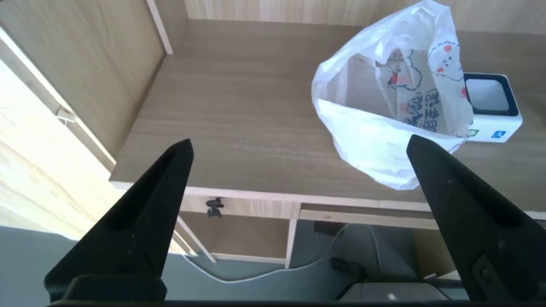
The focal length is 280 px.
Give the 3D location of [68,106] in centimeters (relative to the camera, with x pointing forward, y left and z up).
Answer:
(40.0, 28.9, 8.0)

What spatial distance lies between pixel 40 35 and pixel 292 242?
66.0cm

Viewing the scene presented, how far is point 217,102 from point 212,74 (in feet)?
0.277

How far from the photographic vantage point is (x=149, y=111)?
21.18 inches

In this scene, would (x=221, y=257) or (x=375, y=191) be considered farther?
(x=221, y=257)

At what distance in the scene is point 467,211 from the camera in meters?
0.086

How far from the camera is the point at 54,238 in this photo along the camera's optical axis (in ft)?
3.751

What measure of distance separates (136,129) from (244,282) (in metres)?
0.743

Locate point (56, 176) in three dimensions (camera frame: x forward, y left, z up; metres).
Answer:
(0.567, 0.433, -0.027)

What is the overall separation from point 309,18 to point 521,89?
18.97 inches

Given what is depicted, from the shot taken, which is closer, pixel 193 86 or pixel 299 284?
pixel 193 86

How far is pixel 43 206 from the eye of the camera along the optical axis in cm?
75.4

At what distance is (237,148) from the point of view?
492 mm

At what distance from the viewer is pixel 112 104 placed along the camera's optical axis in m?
0.491

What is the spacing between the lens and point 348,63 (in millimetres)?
557

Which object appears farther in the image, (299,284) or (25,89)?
(299,284)

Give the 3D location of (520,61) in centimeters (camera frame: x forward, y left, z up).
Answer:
(62.7, -55.8, 22.6)

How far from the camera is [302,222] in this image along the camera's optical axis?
1163 millimetres

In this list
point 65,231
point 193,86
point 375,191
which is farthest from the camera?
point 65,231

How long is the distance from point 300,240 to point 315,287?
0.177 m

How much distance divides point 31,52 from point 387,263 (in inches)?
45.65

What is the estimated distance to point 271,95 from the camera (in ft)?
1.856

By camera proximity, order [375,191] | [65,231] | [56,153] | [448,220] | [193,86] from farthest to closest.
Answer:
[65,231] → [193,86] → [56,153] → [375,191] → [448,220]
